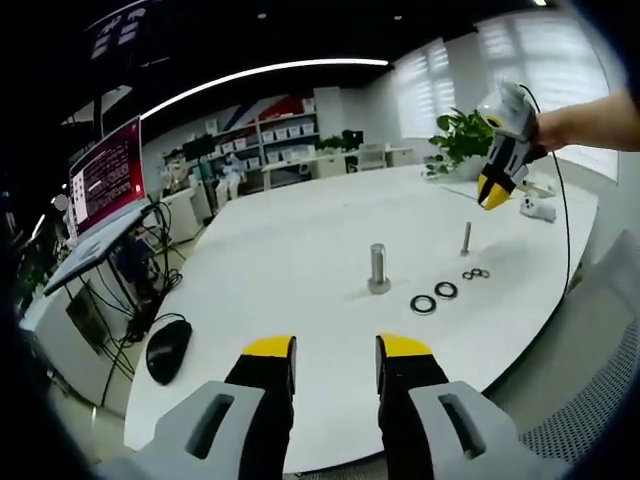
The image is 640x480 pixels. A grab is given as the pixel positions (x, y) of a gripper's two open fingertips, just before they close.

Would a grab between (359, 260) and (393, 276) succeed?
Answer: Yes

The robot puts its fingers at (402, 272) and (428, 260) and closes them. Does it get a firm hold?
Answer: No

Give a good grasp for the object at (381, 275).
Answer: [[354, 268], [400, 263]]

